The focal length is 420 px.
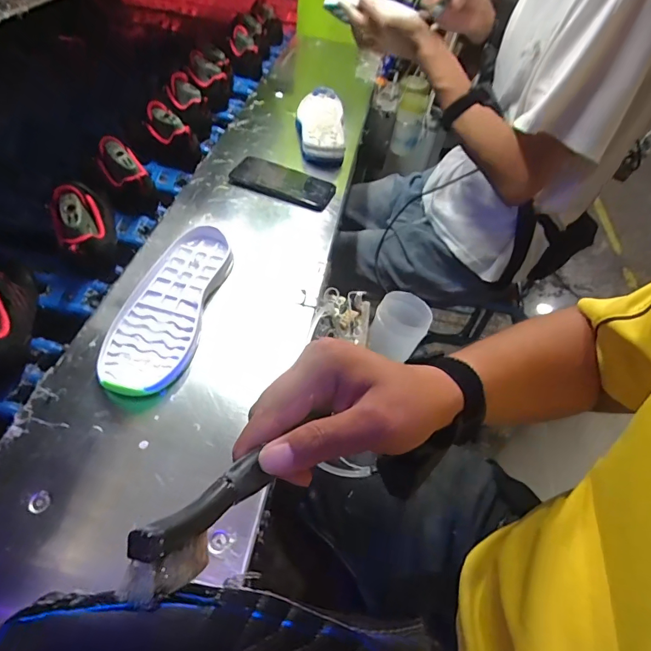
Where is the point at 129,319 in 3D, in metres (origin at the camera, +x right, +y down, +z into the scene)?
(-0.214, -0.006, 0.459)

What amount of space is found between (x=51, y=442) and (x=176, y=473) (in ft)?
0.382

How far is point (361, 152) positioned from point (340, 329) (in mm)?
721

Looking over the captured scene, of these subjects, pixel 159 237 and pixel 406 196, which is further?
pixel 406 196

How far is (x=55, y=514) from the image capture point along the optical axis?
1.121ft

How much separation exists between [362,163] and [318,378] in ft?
3.434

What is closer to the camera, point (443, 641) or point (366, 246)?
point (443, 641)

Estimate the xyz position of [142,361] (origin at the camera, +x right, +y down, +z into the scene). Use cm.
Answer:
(-18.6, 3.7, 42.9)

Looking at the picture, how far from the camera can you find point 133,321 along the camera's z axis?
0.459m

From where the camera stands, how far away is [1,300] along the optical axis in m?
0.433

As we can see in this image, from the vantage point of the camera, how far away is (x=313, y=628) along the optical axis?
18.1cm

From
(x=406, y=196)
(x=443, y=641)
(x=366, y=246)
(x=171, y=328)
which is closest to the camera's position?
(x=443, y=641)

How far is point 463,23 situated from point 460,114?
25.5cm

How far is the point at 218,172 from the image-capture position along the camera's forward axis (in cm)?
66.6

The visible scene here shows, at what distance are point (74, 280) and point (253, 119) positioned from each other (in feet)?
1.491

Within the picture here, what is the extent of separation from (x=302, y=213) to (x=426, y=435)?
46.1 centimetres

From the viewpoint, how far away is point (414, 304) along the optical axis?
1.894 ft

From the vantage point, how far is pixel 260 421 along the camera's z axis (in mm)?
232

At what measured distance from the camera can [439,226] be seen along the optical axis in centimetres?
79.3

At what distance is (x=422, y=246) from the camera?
31.47 inches

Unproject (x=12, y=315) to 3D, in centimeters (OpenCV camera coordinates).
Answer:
(-32.9, -1.0, 44.3)

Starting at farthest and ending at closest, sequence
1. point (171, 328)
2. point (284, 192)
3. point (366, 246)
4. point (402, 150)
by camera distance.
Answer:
point (402, 150) → point (366, 246) → point (284, 192) → point (171, 328)

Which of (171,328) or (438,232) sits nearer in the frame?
(171,328)
